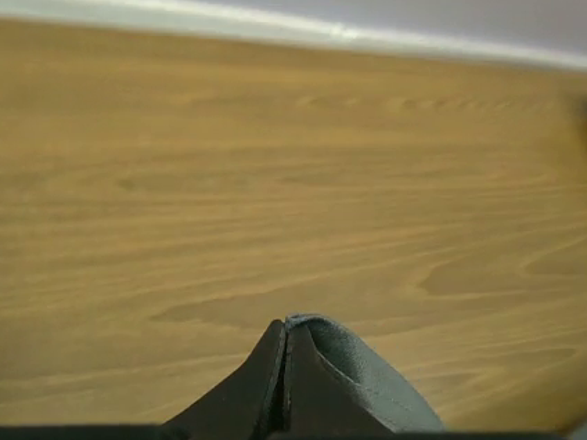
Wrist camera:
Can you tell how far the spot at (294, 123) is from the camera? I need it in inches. 16.9
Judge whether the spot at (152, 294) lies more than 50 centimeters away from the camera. No.
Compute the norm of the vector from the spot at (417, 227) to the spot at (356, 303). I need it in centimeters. 9.2
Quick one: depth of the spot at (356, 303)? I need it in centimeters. 36.3
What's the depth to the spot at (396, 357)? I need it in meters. 0.351
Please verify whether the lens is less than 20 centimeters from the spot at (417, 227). No.
